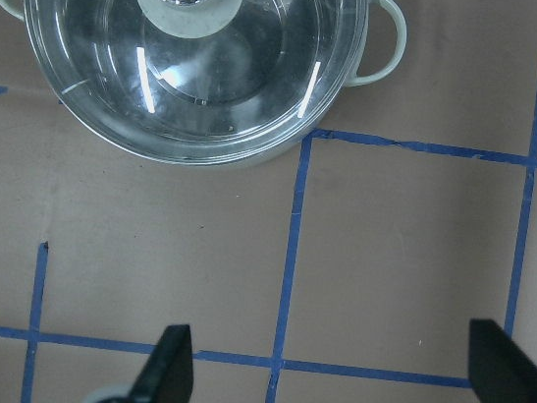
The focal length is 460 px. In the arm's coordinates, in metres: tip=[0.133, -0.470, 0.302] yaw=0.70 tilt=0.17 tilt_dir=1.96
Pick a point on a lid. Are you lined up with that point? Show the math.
Lid: at (200, 48)
Where the gripper would land: (292, 238)
Gap right in the picture ≈ -0.081 m
Gap up in the picture ≈ 0.180 m
Picture right, in the arm's axes = (cos(yaw), sin(yaw)) = (cos(0.70), sin(0.70)) = (0.765, 0.644)
Picture up, in the arm's axes = (-sin(yaw), cos(yaw)) = (-0.644, 0.765)
Move = gap right × picture right + gap up × picture up = -0.081 × (0.765, 0.644) + 0.180 × (-0.644, 0.765) = (-0.178, 0.086) m
Goal = tip + move = (0.133, -0.470) + (-0.178, 0.086) = (-0.045, -0.384) m
Distance to move = √((-0.178)² + 0.086²) = 0.198 m
Lined up (within 0.02 m)? 0.198 ≥ 0.02, so no
